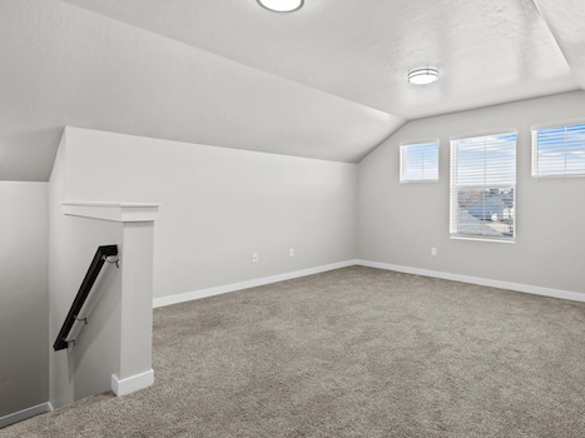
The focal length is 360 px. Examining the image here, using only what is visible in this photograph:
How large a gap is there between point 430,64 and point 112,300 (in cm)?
324

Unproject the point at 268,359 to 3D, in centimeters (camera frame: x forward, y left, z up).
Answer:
(280, 16, -105)

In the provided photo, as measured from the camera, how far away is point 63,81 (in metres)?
3.14

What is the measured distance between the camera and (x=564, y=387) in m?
2.17

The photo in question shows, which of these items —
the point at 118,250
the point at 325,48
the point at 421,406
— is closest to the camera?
the point at 421,406

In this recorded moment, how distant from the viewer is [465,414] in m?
1.97

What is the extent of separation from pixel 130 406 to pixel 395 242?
14.8ft

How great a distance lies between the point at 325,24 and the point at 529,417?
9.19 feet

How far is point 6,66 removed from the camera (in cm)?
287

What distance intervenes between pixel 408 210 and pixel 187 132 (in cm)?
346

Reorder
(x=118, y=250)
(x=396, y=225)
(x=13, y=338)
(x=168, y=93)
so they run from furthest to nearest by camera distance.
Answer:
(x=396, y=225) → (x=13, y=338) → (x=168, y=93) → (x=118, y=250)

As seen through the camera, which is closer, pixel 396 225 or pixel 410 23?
pixel 410 23

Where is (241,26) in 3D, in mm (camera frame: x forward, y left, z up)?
(2680, 369, 1430)

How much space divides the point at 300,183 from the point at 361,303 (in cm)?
225

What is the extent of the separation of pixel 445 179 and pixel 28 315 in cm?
550

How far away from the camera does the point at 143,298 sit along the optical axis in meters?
2.46

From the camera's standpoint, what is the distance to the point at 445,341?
3004 millimetres

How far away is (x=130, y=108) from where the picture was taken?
12.0ft

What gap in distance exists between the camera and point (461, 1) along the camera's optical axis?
2.15 m

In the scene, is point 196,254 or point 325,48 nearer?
point 325,48

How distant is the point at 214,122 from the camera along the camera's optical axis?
4207 mm

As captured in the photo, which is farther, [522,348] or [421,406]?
[522,348]

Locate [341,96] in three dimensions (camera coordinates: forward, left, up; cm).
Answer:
(437, -62, 151)
